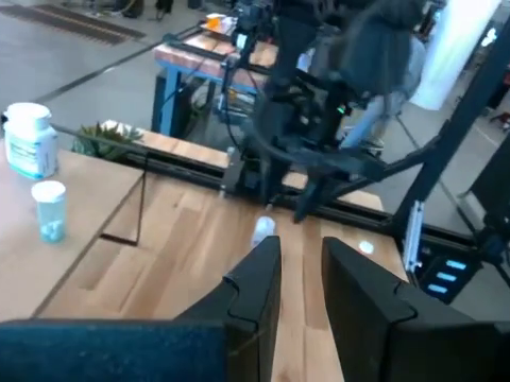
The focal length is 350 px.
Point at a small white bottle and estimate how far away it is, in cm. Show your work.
Pixel: (31, 136)
Edges: (28, 103), (33, 178)
Apparent size = sqrt((33 - 28)^2 + (178 - 103)^2) = 75 px
Physical size: about 9.0 cm
Depth = focal length * physical size / apparent size = 350 * 9.0 / 75 = 42.0 cm
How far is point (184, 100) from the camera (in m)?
2.016
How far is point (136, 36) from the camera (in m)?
4.320
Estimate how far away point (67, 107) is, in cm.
244.8
